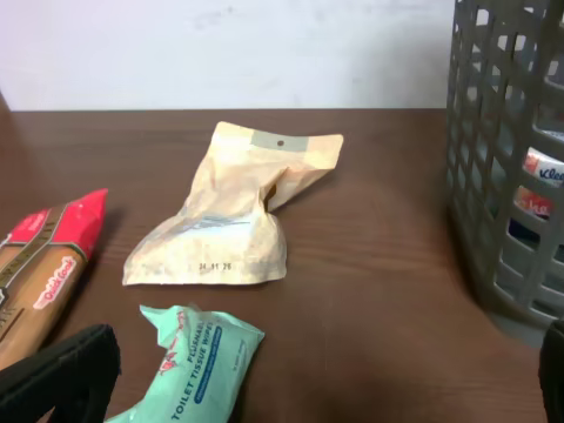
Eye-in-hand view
How far off is the spaghetti packet located at (2, 306) from the point at (548, 398)? Answer: 0.317 meters
Determine whether the spaghetti packet located at (2, 306) is positioned farther from the camera than the beige pouch located at (232, 212). (yes/no) Answer: no
does the camera sit more than 0.46 meters from the point at (18, 319)
(yes/no) Answer: no
Distance of the point at (94, 153) from the lens? Answer: 0.533 meters
If I'm looking through this camera, how far away is the point at (548, 398)? Answer: 0.082 meters
